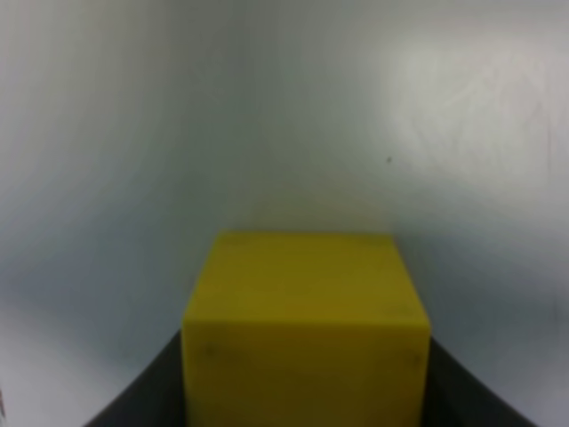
Question: Estimate how far from the lens the spot at pixel (31, 409) is. I need it in mm.
Answer: 146

Question: What distance separates the spot at pixel (324, 164) from the spot at pixel (27, 309)? I need it in mm.
Answer: 82

Question: Could you check if the spot at pixel (27, 309) is closer to the camera than 300 millimeters?
Answer: yes

Question: Find the distance between the spot at pixel (31, 409) and the spot at pixel (523, 251). I need it in mm.
Answer: 130

Question: the depth at the spot at pixel (523, 251)? I need it in mm.
Answer: 119

Question: Looking at this photo, what's the depth of the spot at pixel (79, 229)? I need it in mm.
Answer: 125

